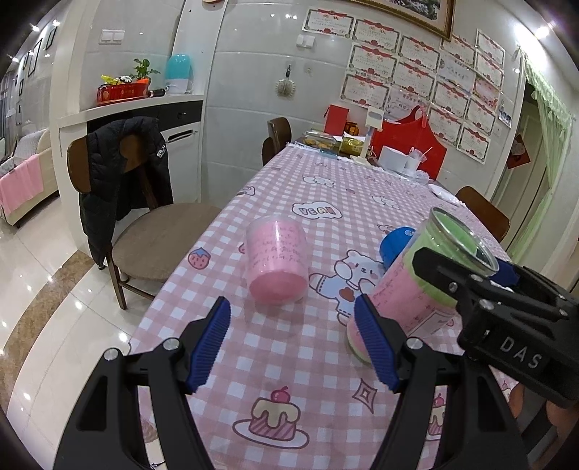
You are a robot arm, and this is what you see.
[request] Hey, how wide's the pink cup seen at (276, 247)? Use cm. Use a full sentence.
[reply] Edge to edge, the pink cup seen at (276, 247) spans 5.5 centimetres.
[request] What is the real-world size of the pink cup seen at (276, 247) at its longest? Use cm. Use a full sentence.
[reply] From one end to the other, the pink cup seen at (276, 247) is roughly 8.6 centimetres.
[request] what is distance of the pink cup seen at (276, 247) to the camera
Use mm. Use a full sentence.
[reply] In camera coordinates, the pink cup seen at (276, 247) has a depth of 197 millimetres.
